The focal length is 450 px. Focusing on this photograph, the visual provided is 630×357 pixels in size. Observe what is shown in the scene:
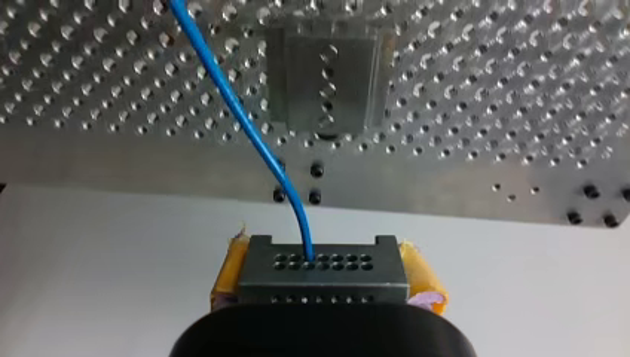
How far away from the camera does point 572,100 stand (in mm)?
292

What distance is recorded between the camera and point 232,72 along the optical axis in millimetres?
290

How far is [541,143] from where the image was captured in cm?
31.6

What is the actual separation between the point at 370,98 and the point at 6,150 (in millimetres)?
313

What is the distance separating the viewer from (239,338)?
78 mm

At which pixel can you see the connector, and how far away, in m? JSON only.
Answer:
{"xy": [323, 268], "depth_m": 0.114}

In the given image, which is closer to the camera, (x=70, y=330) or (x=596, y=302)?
(x=596, y=302)

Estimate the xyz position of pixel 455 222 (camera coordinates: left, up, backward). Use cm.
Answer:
(-11.7, -2.6, -37.7)

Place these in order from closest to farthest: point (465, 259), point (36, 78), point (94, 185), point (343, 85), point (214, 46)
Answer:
point (343, 85), point (214, 46), point (36, 78), point (94, 185), point (465, 259)

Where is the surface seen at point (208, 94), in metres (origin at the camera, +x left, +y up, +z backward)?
(0.073, 0.065, -0.302)

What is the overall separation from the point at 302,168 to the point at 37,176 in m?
0.214

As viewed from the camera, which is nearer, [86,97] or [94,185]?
[86,97]

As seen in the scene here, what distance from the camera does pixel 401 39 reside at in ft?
0.874

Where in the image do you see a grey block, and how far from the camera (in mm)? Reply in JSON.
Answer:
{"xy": [327, 89], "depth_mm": 162}

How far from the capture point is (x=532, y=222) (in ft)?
1.220

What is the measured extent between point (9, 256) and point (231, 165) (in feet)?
1.073

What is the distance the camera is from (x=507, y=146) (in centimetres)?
31.9

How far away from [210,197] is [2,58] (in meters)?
0.167

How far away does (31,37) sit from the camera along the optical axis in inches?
10.89
